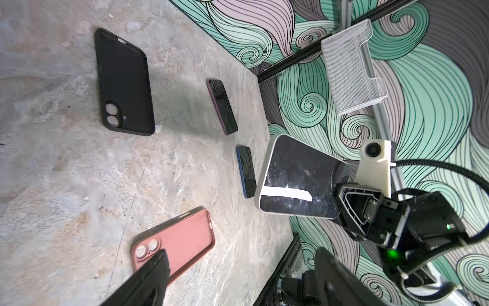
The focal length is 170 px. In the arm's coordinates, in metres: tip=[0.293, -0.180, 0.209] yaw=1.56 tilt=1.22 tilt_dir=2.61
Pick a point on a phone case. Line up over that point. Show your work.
Phone case: pixel (126, 103)
Going straight down, the gripper lands at: (97, 257)
Error right in the picture ≈ -0.029 m, ignoring height (the point only appears right of the landing spot because of the viewpoint)
Error up in the picture ≈ 0.197 m
Picture right, in the arm's axes = (cos(yaw), sin(yaw)) = (cos(1.56), sin(1.56)) = (0.011, 1.000)
Picture up, in the arm's axes = (-sin(yaw), cos(yaw)) = (-1.000, 0.011)
Move = error right × picture right + error up × picture up = -0.029 × (0.011, 1.000) + 0.197 × (-1.000, 0.011) = (-0.197, -0.027) m
Target = tip + move = (0.293, -0.180) + (-0.197, -0.027) = (0.096, -0.207) m
Length of the move = √((-0.197)² + (-0.027)²) = 0.199 m
Lined up to begin with (within 0.02 m)? 0.199 ≥ 0.02, so no
